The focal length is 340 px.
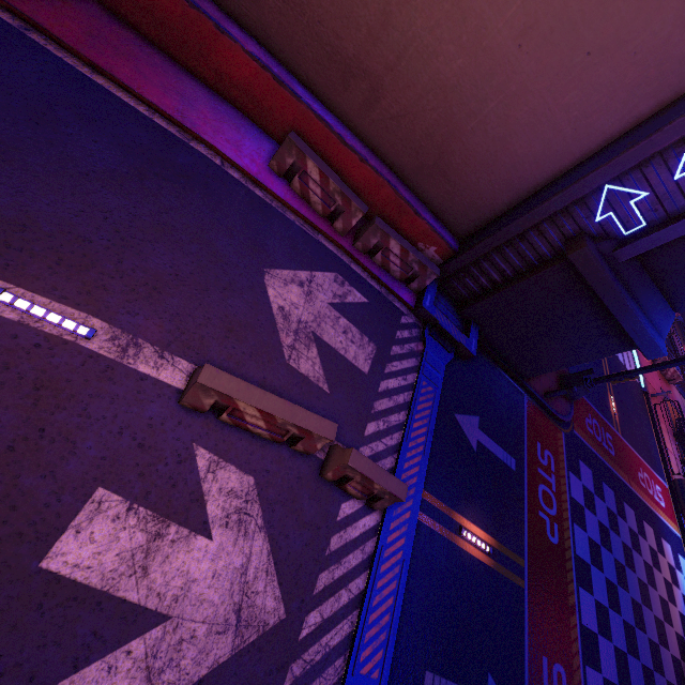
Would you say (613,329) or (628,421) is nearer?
(613,329)

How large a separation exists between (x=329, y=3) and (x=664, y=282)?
33.5ft

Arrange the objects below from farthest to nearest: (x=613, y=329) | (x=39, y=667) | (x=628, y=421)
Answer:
(x=628, y=421), (x=613, y=329), (x=39, y=667)

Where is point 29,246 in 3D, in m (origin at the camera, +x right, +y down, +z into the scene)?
(-4.49, -1.37, 4.91)

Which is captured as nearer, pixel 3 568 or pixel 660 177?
pixel 3 568

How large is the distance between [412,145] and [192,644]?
10.6m

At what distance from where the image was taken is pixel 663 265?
28.0 feet

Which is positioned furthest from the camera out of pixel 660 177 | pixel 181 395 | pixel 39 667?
pixel 660 177

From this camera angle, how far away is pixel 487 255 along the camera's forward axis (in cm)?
975

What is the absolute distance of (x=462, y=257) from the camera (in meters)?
9.82

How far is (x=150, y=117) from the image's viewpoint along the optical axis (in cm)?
692

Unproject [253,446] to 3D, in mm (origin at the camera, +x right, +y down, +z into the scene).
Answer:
(-1525, 1781, 5844)

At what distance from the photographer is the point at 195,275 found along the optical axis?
630 centimetres

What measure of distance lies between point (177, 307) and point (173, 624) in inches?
179

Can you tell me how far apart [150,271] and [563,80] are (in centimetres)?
888

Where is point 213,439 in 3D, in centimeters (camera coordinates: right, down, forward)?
(-207, 156, 550)

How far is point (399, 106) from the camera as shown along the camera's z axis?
8.08m

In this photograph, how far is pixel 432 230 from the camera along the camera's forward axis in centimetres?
970

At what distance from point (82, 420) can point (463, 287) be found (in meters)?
9.97

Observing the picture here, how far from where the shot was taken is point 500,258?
9695 millimetres

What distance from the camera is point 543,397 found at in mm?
12891

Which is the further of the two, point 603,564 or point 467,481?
point 603,564

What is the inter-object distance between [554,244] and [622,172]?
2034 millimetres
